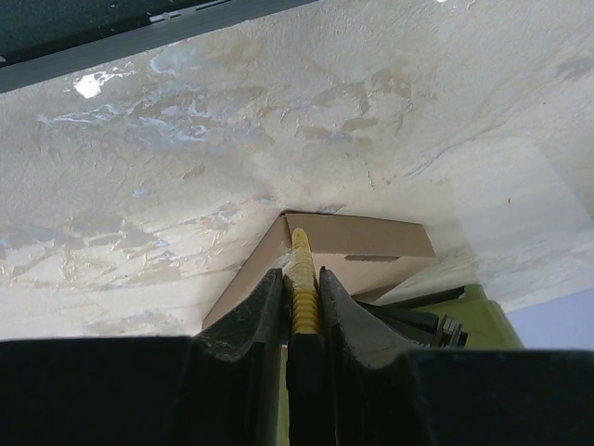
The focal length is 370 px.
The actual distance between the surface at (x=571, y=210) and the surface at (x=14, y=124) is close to 43.0 centimetres.
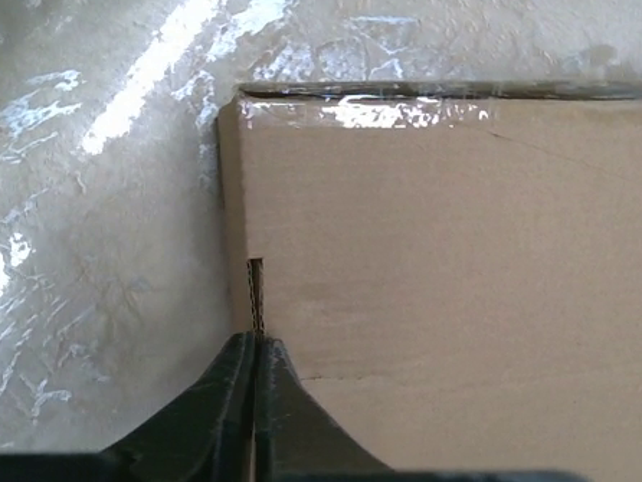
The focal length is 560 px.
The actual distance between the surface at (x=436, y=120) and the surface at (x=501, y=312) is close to 6.0 centimetres.
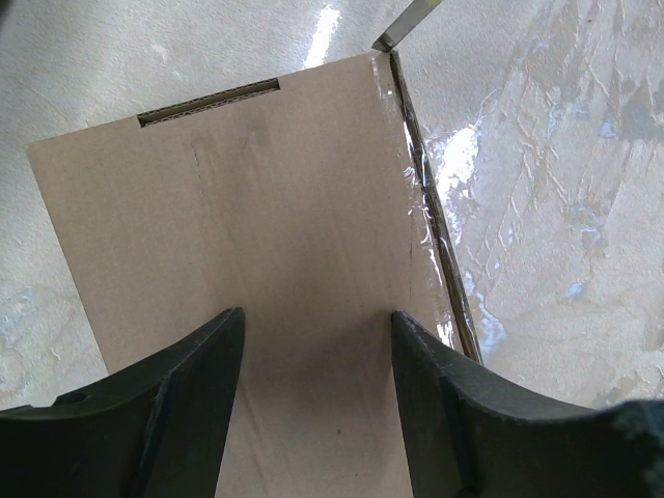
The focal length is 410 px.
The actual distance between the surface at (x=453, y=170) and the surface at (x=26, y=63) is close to 18.4 centimetres.
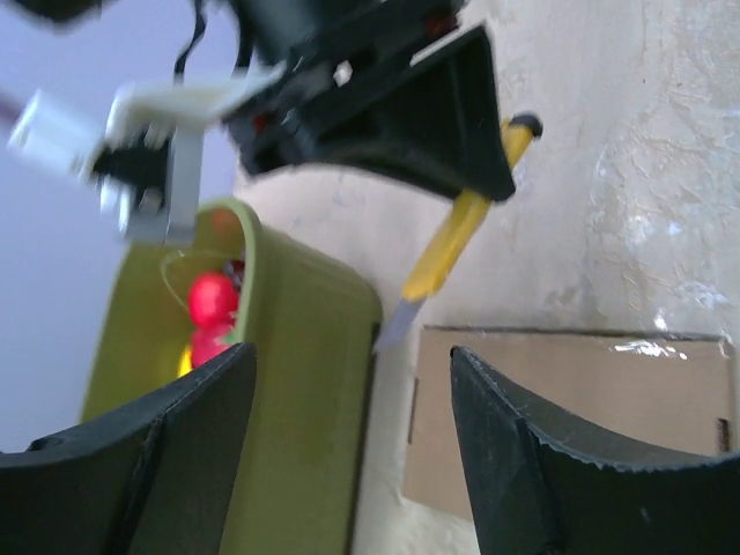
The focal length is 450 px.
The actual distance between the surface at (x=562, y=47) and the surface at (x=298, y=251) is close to 28.5 centimetres.
